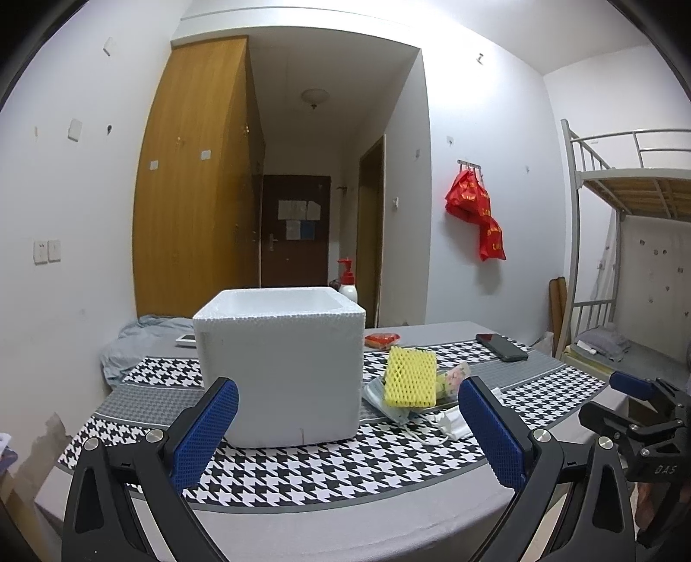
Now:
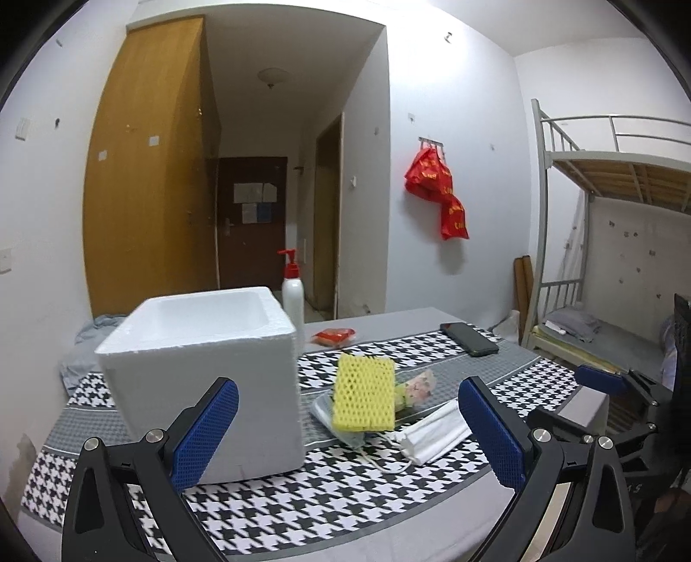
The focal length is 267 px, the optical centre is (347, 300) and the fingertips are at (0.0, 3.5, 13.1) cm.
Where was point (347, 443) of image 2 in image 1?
[394, 420]
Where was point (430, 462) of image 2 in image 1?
[464, 438]
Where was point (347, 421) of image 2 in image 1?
[396, 397]
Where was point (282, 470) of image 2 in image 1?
[336, 438]
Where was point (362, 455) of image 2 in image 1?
[407, 431]
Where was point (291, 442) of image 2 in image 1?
[349, 411]
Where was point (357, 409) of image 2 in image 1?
[405, 389]
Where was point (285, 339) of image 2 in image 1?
[358, 317]
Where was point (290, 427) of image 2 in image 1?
[350, 398]
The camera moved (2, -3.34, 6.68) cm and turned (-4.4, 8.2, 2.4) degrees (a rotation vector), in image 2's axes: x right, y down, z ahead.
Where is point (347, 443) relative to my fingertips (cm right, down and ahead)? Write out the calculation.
In image 1: (394, 420)
Lens distortion: too large to triangulate
Depth by eye: about 27.3 cm
Right of the camera: about 0.0 cm
Down from the camera: about 16.3 cm
Offset = (right, down, depth) - fingertips = (0.0, 16.3, 27.3) - (0.0, 3.5, 13.1) = (0.0, 12.8, 14.2) cm
Between the fingers? no
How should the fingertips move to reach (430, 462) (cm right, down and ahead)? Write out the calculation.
In image 1: (464, 438)
Lens distortion: too large to triangulate
Depth by eye: about 24.7 cm
Right of the camera: about 9.3 cm
Down from the camera: about 18.0 cm
Offset = (right, down, depth) - fingertips = (9.3, 18.0, 24.7) - (0.0, 3.5, 13.1) = (9.3, 14.5, 11.6) cm
Between the fingers? no
